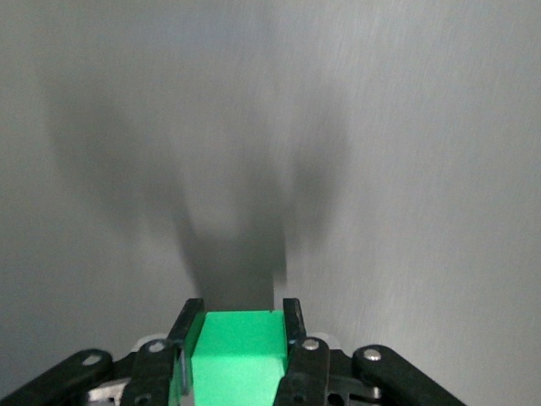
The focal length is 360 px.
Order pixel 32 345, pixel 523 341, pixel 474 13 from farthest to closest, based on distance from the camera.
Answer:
pixel 32 345 → pixel 523 341 → pixel 474 13

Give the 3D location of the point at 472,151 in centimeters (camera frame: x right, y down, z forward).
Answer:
(9.3, -2.4, 16.2)

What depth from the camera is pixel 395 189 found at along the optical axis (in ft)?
0.550

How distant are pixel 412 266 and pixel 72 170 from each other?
0.176 meters

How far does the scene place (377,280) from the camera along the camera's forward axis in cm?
17.7

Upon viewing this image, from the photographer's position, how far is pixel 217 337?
135 mm

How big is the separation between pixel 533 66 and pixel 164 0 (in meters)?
0.165

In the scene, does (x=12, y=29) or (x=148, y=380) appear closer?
(x=148, y=380)

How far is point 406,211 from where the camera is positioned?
169 millimetres

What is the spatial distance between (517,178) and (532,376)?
0.338 ft

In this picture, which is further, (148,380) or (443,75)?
(443,75)

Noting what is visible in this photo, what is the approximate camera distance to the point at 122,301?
0.189 metres

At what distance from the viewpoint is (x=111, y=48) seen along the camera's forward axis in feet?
0.536

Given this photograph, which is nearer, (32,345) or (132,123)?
(132,123)

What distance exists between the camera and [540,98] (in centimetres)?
15.6

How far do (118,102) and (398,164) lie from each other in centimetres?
13.6

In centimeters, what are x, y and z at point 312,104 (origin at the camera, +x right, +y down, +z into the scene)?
(1.9, -4.5, 16.3)

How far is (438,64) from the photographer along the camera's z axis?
15.6 cm

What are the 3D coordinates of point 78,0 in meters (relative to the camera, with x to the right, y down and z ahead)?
(-0.089, -0.093, 0.160)

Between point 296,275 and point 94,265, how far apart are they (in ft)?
0.351

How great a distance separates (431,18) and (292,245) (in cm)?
11.9

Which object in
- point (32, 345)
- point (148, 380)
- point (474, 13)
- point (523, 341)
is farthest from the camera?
point (32, 345)

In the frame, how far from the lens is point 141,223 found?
0.590ft
